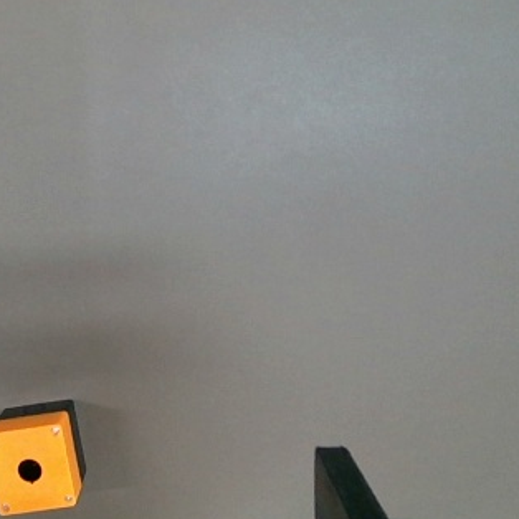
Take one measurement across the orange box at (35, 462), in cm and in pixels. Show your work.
Actual size ≈ 9.7 cm
Edge pixels: (27, 405), (42, 510)
Size in pixels = √((42 - 27)² + (510 - 405)²) = 106 px
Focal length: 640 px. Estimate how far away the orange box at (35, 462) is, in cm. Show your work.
Depth = focal length · actual size / size in pixels = 640 · 9.7 / 106 = 58.6 cm
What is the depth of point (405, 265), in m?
0.61
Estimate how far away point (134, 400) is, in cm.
63.0
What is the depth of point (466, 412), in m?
0.62
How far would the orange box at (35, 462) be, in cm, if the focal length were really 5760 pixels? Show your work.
Depth = focal length · actual size / size in pixels = 5760 · 9.7 / 106 = 527.1 cm
